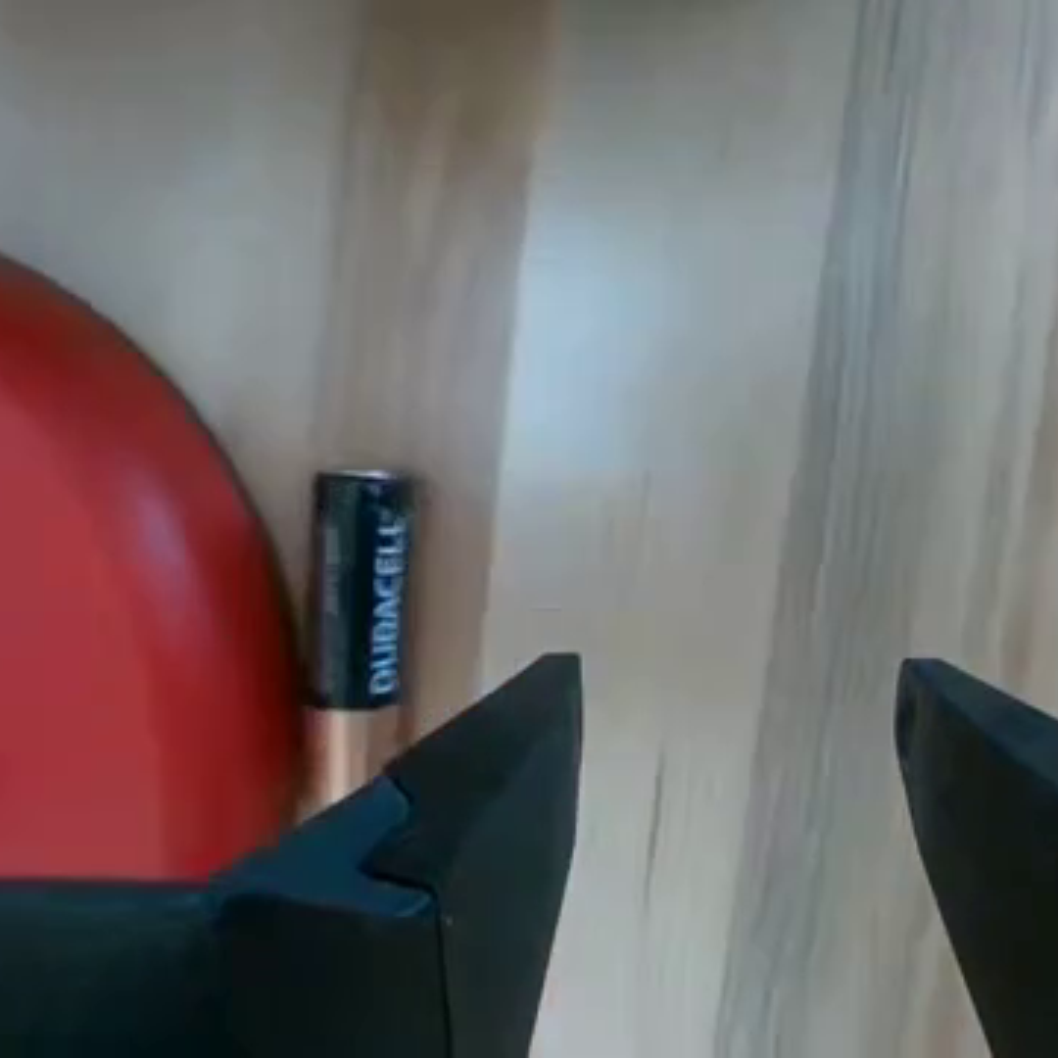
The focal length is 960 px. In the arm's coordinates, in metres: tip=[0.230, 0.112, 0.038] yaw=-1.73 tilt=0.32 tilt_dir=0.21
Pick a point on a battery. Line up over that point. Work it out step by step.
Battery: at (365, 498)
Spot straight below the gripper: (760, 647)
Gap right in the picture ≈ -0.060 m
Gap up in the picture ≈ 0.024 m
Picture right, in the arm's axes = (cos(yaw), sin(yaw)) = (cos(-1.73), sin(-1.73)) = (-0.159, -0.987)
Picture up, in the arm's axes = (-sin(yaw), cos(yaw)) = (0.987, -0.159)
Move = gap right · picture right + gap up · picture up = -0.060 · (-0.159, -0.987) + 0.024 · (0.987, -0.159) = (0.033, 0.055) m
New position = tip + move = (0.230, 0.112) + (0.033, 0.055) = (0.263, 0.167) m
Distance to move = √(0.033² + 0.055²) = 0.064 m
Lined up to begin with (within 0.02 m)? 0.064 ≥ 0.02, so no
